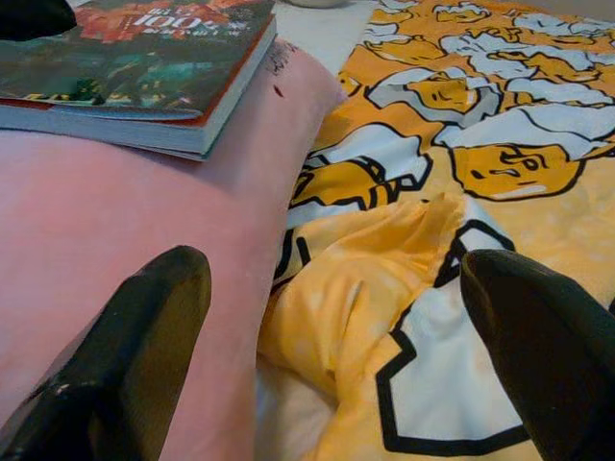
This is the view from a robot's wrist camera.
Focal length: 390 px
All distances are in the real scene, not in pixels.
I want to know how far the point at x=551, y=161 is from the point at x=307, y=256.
29.1 cm
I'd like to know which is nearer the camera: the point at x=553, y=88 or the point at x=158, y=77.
The point at x=158, y=77
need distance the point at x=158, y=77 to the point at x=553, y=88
57.9 cm
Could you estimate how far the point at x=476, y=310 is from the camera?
9.9 cm
